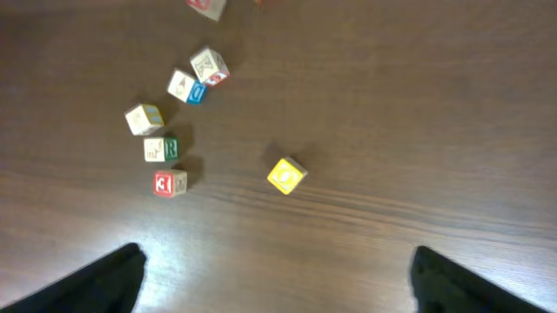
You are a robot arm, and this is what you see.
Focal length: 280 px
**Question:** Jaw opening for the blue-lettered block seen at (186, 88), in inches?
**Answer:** 1.7

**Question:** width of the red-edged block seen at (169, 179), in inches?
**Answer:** 1.6

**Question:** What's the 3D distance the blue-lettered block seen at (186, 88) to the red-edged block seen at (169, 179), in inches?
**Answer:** 4.6

